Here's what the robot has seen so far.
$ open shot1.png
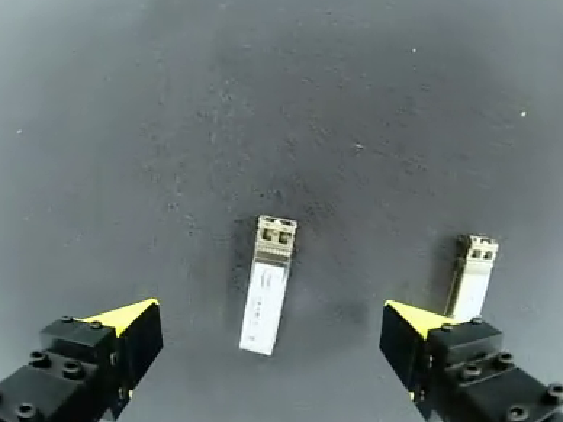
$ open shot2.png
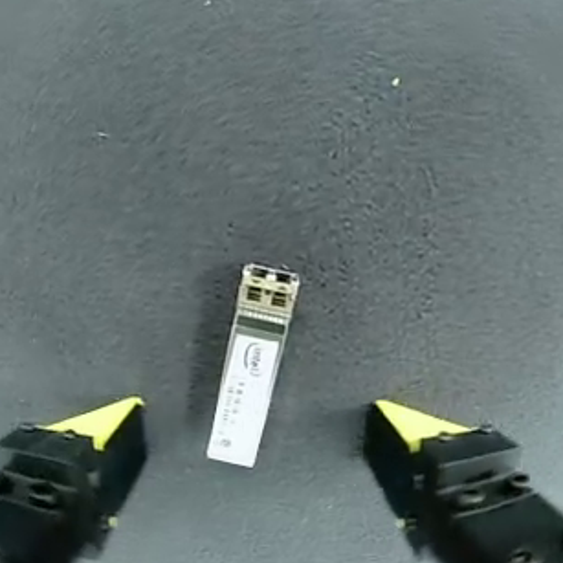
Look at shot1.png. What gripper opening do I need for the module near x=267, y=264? 1.5 centimeters
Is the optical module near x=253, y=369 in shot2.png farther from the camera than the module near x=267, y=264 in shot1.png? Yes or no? no
